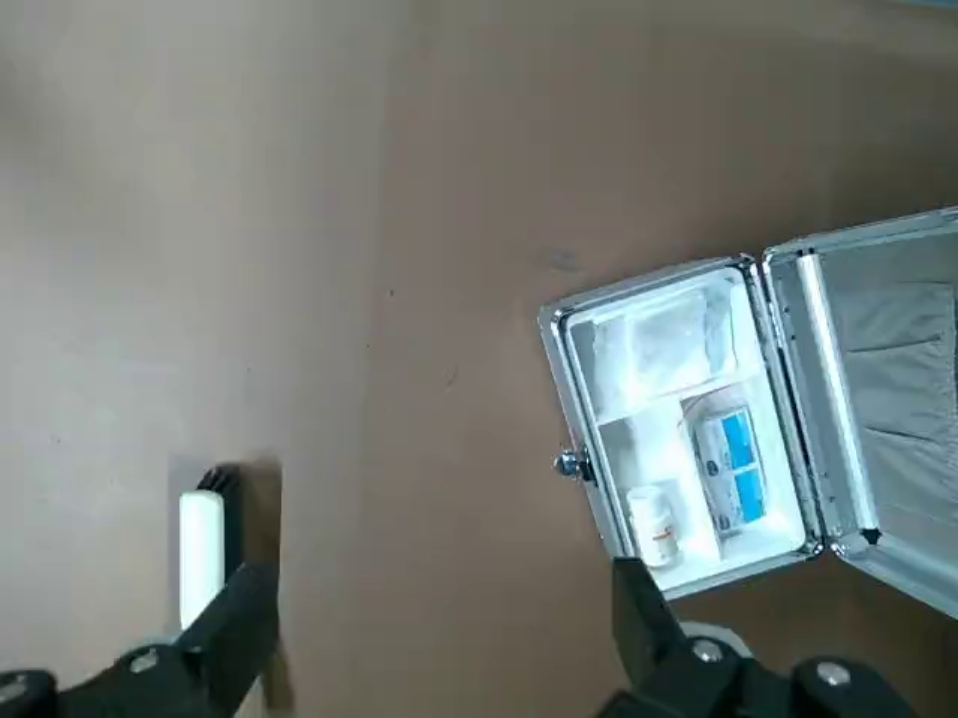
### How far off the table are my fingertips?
I'd estimate 40.3 cm.

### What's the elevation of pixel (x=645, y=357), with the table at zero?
It's 10.3 cm up.

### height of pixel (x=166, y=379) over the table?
Its height is 0.0 cm.

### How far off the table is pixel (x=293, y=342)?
Its height is 0.0 cm.

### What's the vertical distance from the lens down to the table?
It's 55.2 cm up.

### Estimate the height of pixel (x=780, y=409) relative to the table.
Its height is 11.1 cm.

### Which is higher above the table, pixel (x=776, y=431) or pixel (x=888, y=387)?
It's pixel (x=888, y=387).

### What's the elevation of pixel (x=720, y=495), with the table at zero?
It's 9.1 cm up.

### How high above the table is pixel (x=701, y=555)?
Its height is 10.5 cm.

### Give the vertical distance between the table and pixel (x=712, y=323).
It's 10.6 cm up.

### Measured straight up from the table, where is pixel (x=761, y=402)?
It's 9.8 cm up.

